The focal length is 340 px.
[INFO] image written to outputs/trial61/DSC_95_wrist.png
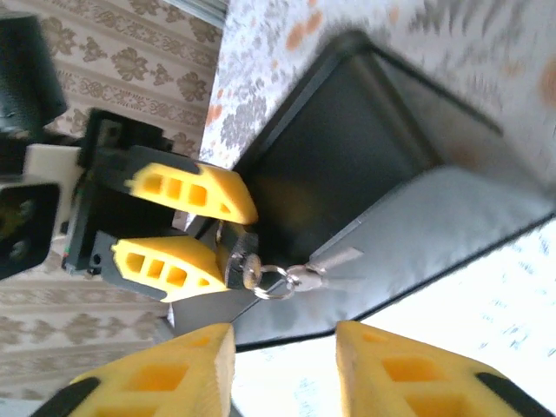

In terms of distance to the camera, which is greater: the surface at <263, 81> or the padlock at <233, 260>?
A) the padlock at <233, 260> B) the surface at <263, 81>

B

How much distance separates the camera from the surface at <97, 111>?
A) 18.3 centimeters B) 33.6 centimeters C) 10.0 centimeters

A

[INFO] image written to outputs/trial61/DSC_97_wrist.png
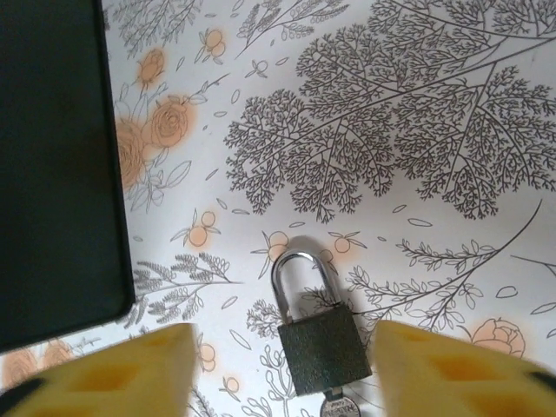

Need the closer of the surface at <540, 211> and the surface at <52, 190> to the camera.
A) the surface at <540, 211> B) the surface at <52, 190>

A

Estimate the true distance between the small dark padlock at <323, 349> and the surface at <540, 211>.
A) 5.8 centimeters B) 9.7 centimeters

B

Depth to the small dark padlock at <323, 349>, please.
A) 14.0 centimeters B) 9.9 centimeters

A

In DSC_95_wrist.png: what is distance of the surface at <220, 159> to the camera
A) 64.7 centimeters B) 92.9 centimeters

A

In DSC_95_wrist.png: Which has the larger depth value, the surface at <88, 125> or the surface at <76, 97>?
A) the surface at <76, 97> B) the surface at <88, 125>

A

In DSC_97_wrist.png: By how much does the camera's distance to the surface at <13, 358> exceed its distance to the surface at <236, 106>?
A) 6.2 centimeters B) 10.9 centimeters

A

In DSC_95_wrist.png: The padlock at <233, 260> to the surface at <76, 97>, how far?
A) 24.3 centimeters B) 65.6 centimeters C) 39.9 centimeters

B

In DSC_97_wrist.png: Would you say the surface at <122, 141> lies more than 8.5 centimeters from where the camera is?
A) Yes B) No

A

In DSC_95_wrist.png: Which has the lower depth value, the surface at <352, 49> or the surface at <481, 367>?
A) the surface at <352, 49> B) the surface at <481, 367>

B

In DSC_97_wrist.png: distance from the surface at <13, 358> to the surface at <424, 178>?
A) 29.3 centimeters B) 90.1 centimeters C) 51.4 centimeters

A

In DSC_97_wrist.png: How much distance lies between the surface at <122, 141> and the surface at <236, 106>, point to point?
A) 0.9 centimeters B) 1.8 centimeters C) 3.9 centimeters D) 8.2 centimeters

D

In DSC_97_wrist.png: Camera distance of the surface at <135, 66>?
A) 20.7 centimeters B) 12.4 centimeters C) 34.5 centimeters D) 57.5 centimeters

A

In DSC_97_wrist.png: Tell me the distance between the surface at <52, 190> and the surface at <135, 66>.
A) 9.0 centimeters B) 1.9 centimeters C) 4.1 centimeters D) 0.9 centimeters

A

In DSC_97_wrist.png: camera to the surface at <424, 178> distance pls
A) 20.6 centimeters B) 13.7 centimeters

B

